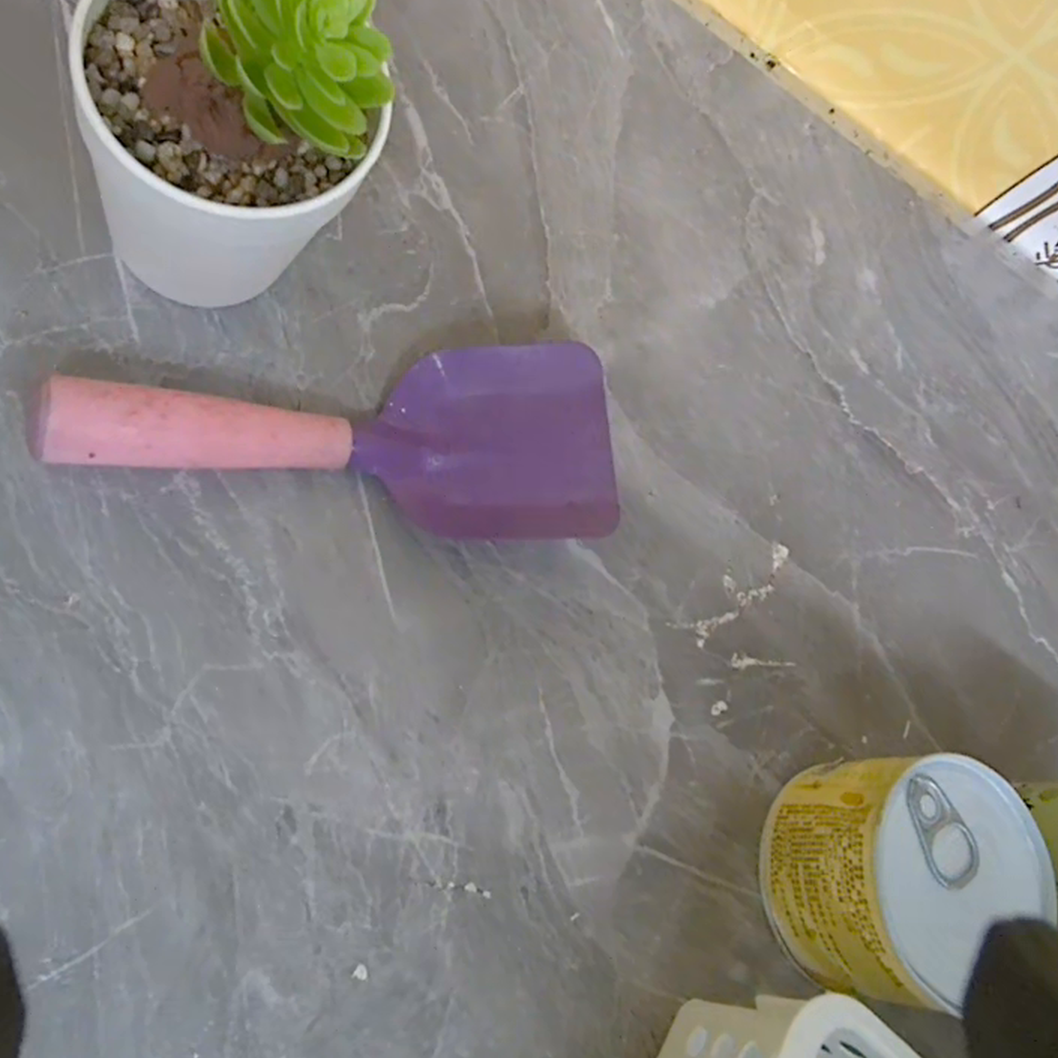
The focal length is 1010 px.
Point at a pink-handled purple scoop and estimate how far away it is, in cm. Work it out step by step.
Location: (483, 446)
Endpoints: (82, 465), (608, 438)
Span in pixels = √((608 − 82)² + (465 − 438)²) = 527 px
Actual span ≈ 18.4 cm
Distance = focal length × actual span / span in pixels = 1010 × 18.4 / 527 = 35.3 cm
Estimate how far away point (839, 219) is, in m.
0.50
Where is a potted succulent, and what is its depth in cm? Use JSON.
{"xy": [233, 51], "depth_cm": 27.3}
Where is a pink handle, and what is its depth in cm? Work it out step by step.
Location: (102, 420)
Endpoints: (35, 416), (349, 457)
Span in pixels = √((349 − 35)² + (457 − 416)²) = 317 px
Actual span ≈ 10.1 cm
Distance = focal length × actual span / span in pixels = 1010 × 10.1 / 317 = 32.2 cm
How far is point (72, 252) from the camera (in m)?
0.35
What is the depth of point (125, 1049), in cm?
28.2
